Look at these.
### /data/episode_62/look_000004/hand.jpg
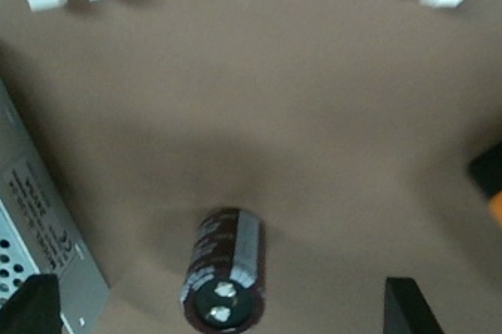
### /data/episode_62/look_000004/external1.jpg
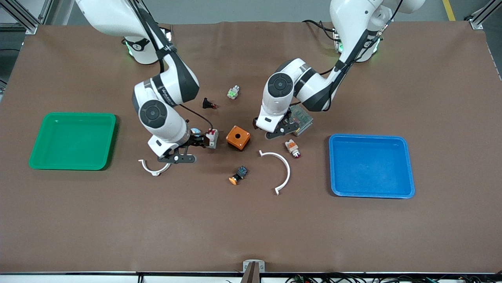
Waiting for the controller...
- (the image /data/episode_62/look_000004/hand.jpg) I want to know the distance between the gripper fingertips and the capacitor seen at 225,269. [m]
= 0.032
